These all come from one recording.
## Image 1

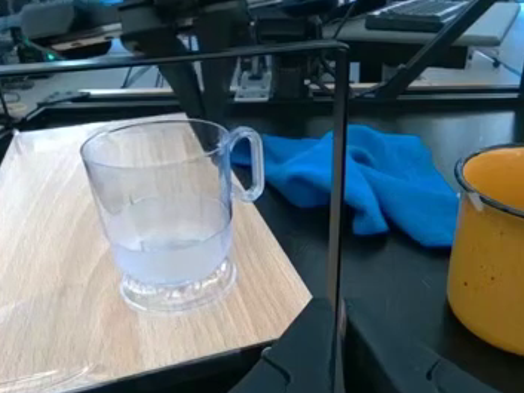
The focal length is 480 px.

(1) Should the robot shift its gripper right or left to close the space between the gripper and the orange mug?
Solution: right
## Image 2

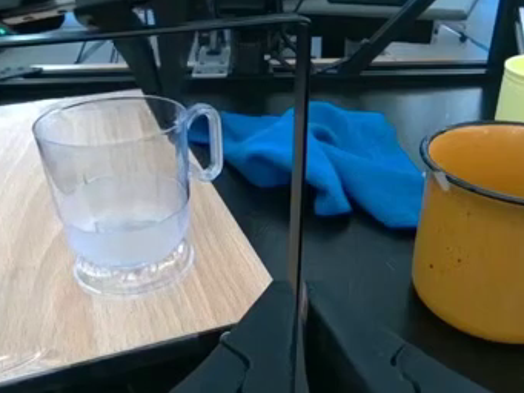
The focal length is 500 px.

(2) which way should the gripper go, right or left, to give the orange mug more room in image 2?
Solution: left
